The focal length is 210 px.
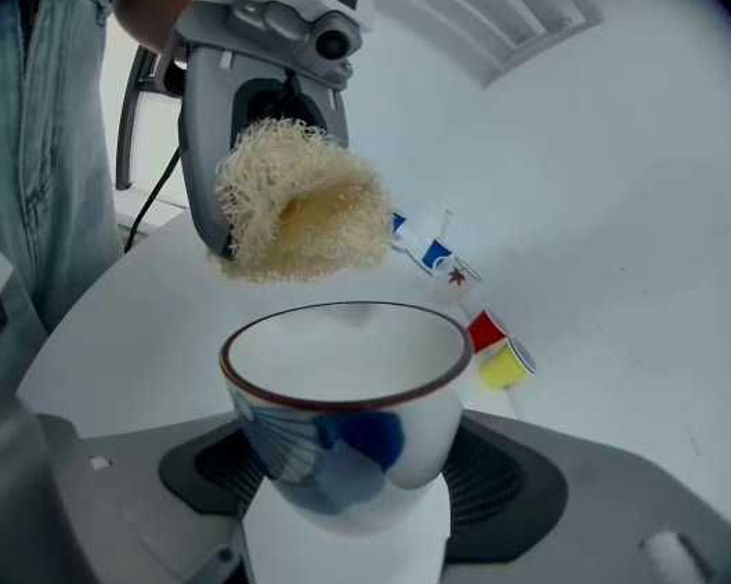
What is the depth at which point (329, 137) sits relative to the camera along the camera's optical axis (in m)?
0.11

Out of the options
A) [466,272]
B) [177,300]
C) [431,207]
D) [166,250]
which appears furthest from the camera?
[431,207]

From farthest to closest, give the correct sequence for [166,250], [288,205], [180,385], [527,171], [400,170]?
[400,170] > [527,171] > [166,250] > [180,385] > [288,205]

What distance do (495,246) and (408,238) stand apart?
0.971 feet

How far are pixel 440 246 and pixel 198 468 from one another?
0.63 m

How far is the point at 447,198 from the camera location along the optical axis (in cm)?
77.9

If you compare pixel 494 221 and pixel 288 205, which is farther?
pixel 494 221

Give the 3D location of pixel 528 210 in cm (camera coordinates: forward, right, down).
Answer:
(44.0, 41.2, -21.2)

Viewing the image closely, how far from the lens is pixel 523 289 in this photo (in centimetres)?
40.1

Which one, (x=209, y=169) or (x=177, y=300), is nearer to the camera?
(x=209, y=169)

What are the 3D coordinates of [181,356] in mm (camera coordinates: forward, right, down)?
(125, -144, 49)

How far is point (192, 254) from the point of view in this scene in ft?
0.65

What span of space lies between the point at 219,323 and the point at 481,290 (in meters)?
0.55

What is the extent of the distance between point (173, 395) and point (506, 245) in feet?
2.14

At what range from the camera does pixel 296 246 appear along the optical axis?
0.224 feet

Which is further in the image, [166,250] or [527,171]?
[527,171]

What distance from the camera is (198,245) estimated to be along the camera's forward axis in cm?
21.4

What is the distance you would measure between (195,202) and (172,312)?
13.6cm

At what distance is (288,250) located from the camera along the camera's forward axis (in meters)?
0.07

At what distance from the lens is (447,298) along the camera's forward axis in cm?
45.7

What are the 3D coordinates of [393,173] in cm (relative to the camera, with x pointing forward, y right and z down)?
(102.6, 14.8, -62.8)

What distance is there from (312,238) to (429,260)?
580 millimetres

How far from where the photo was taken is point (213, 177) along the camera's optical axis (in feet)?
0.22
